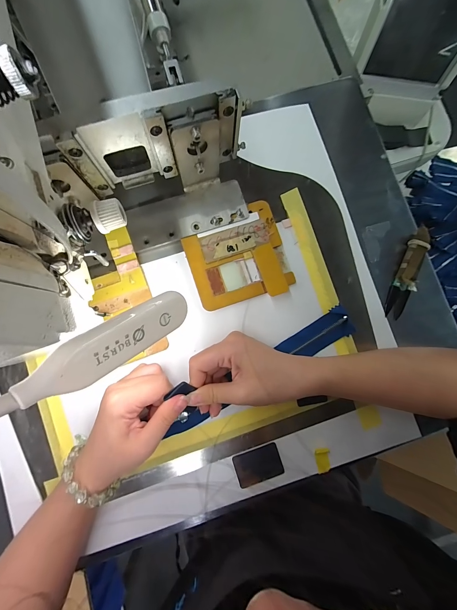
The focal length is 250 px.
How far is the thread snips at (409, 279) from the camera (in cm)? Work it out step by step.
Opposite edges: (426, 228), (392, 318)
Actual size ≈ 11.7 cm
Apparent size = sqrt((426 - 392)^2 + (318 - 228)^2) = 96 px
Depth = focal length * actual size / apparent size = 250 * 11.7 / 96 = 30.5 cm
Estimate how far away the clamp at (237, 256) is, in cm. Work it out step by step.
Opposite edges: (191, 273), (282, 242)
Actual size ≈ 11.2 cm
Apparent size = sqrt((282 - 191)^2 + (273 - 242)^2) = 96 px
Depth = focal length * actual size / apparent size = 250 * 11.2 / 96 = 29.2 cm
